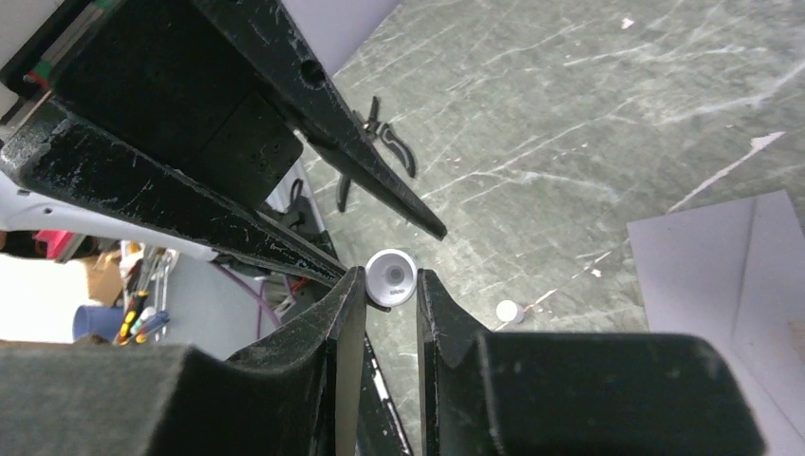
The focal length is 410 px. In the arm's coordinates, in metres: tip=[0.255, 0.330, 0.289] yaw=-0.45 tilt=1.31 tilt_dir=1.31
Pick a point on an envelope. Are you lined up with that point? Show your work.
Envelope: at (720, 254)
Where the gripper would land if lowered straight down: (394, 277)
Offset right in the picture ≈ 0.110 m
Offset up in the picture ≈ 0.060 m
Picture right, in the arm's axes = (cos(yaw), sin(yaw)) = (cos(-0.45), sin(-0.45)) = (0.900, -0.435)
Picture up, in the arm's axes = (-sin(yaw), cos(yaw)) = (0.435, 0.900)
Move = offset right · picture right + offset up · picture up = 0.110 · (0.900, -0.435) + 0.060 · (0.435, 0.900) = (0.125, 0.006) m
New position = tip + move = (0.255, 0.330) + (0.125, 0.006) = (0.380, 0.336) m
Length of the move = √(0.125² + 0.006²) = 0.125 m
Lined up (within 0.02 m)? 0.125 ≥ 0.02, so no
